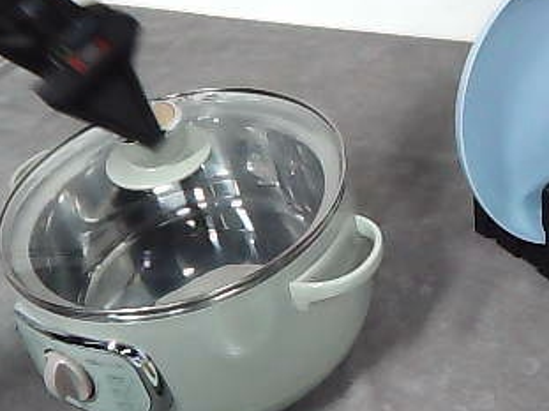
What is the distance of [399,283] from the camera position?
626mm

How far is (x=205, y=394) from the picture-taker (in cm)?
49.2

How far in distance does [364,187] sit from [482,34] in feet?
0.719

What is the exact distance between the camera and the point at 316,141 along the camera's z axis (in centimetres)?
56.7

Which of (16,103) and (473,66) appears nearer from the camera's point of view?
(473,66)

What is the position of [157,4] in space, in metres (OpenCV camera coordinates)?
(-0.157, -0.271, 1.131)

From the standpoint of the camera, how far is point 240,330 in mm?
471

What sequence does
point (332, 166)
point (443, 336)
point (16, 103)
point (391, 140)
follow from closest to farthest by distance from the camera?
point (332, 166) < point (443, 336) < point (391, 140) < point (16, 103)

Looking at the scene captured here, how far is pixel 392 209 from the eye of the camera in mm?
701

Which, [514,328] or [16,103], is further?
[16,103]

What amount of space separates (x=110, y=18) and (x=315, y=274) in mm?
188

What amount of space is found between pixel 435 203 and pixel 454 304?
124 mm

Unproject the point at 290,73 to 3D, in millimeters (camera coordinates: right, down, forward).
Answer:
(18, -149, 921)

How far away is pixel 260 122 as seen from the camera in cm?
60.7

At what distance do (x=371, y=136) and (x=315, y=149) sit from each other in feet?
0.782

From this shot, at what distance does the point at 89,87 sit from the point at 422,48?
527 millimetres

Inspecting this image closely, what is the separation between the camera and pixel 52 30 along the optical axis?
452mm

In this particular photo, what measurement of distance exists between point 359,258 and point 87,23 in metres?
0.211

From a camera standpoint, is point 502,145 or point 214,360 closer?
point 214,360

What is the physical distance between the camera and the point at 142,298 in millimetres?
610

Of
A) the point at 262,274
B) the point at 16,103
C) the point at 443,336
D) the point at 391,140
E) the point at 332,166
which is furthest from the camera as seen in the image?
the point at 16,103

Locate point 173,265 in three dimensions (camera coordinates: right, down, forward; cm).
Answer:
(-7.9, 4.7, 63.0)

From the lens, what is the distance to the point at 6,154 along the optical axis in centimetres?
90.6
